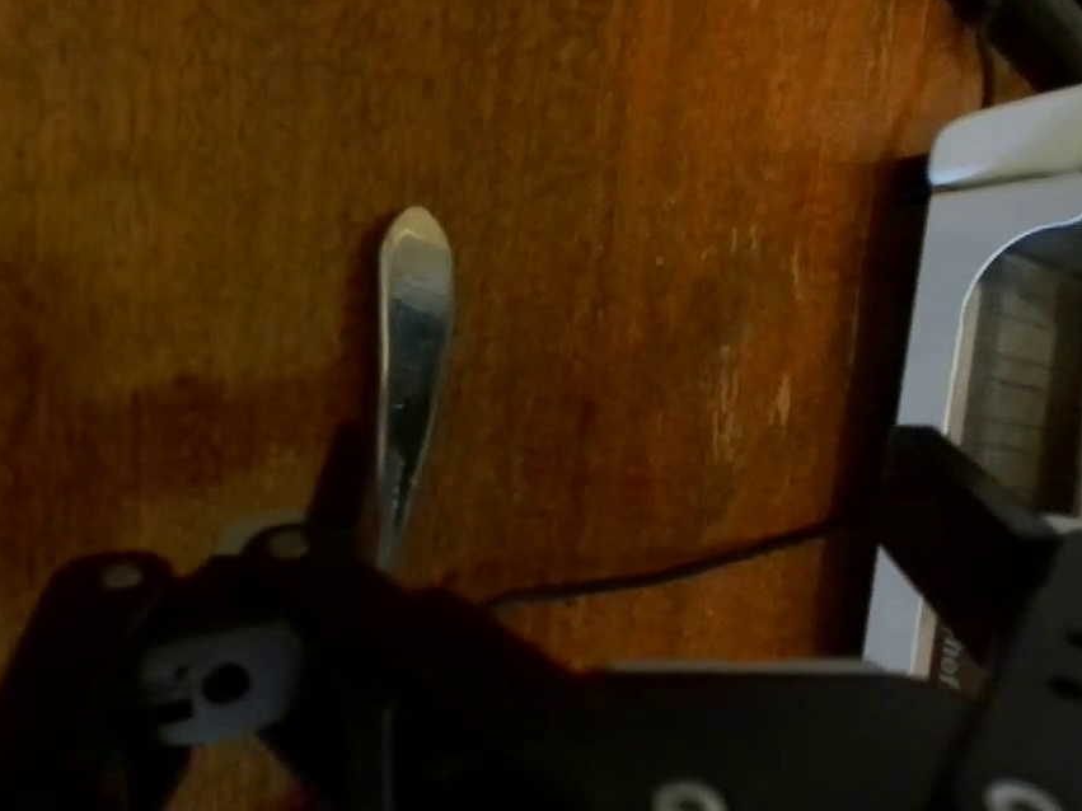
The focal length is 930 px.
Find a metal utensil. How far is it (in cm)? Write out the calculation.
Location: (417, 259)
Edge pixels: (411, 512), (418, 208)
Apparent size = √((418 - 411)² + (512 - 208)²) = 304 px
Real size ≈ 6.9 cm
Distance = focal length × real size / apparent size = 930 × 6.9 / 304 = 21.1 cm
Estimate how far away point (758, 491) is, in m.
0.283
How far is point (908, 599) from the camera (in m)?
0.267
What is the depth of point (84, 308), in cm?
17.7
